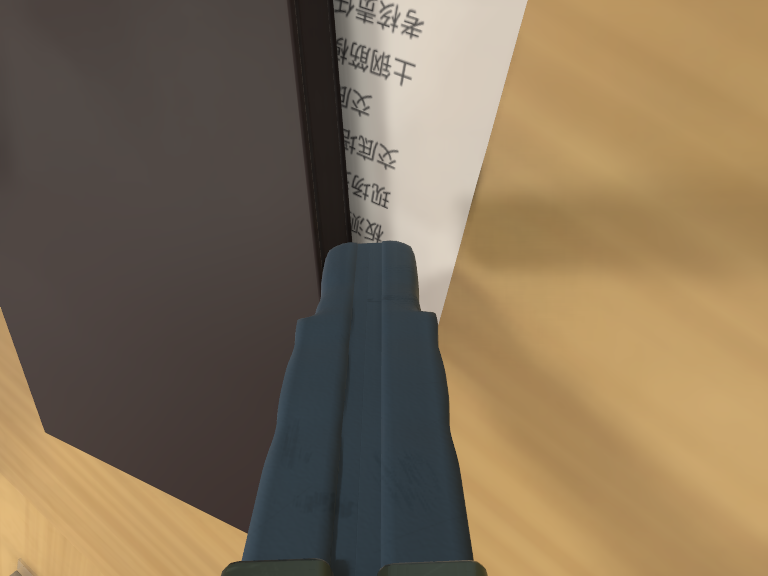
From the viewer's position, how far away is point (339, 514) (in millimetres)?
85

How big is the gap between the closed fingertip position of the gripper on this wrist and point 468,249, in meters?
0.03

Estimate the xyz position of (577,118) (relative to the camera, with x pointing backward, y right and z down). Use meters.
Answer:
(-0.148, 0.043, -0.038)

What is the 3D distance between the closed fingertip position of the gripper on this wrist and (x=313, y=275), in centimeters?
2.4

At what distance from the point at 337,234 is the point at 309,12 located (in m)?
0.06

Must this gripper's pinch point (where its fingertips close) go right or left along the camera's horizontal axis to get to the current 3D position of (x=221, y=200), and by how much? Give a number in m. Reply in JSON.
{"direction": "left", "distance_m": 0.044}

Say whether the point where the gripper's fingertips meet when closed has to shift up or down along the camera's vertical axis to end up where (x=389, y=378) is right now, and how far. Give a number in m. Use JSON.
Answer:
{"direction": "down", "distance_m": 0.019}

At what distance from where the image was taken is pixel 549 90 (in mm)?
148

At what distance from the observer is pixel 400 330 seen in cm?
12.3

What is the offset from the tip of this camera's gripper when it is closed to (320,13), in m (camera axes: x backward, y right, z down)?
(0.005, -0.013, -0.063)

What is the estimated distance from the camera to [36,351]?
0.976 feet

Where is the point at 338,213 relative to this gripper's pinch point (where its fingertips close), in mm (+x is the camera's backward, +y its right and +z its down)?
(-19, -10, -17)

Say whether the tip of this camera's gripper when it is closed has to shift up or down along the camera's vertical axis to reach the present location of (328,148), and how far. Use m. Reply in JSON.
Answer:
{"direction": "up", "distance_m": 0.033}

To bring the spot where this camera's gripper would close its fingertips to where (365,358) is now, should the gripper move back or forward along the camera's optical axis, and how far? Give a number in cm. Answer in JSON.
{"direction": "back", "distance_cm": 5.1}

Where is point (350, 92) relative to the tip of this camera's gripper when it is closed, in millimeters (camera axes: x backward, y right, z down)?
(-8, -6, -48)

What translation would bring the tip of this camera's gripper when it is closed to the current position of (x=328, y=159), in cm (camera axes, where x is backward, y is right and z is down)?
(-1.0, -1.2, -3.0)

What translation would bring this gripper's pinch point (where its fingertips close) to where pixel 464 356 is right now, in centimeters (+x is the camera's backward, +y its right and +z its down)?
(-2.4, 2.6, 2.4)

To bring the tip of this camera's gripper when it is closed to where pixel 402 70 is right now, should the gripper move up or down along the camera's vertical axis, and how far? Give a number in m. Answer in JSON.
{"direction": "up", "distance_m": 0.050}
